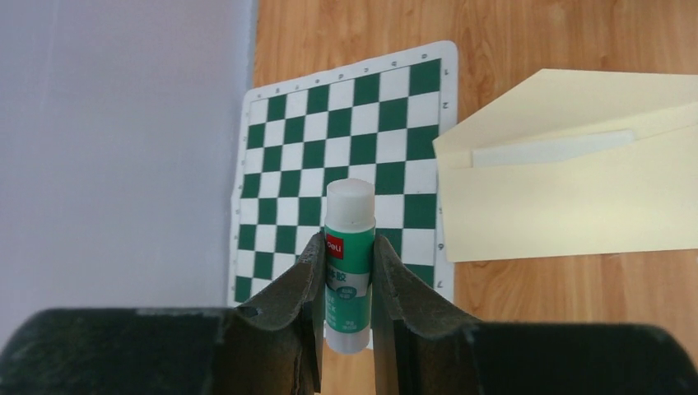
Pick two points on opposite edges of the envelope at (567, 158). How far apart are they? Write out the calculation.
True span ≈ 15.4 cm
Endpoints: (563, 70), (573, 254)
Apparent span = sqrt((573 - 563)^2 + (254 - 70)^2) = 184 px
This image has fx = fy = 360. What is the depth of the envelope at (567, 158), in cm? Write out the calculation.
Depth = focal length * true span / apparent span = 360 * 15.4 / 184 = 30.1 cm
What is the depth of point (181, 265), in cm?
46.9
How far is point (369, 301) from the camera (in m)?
0.145
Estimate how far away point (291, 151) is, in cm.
48.3
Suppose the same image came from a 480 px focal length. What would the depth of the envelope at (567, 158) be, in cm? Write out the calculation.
Depth = focal length * true span / apparent span = 480 * 15.4 / 184 = 40.2 cm
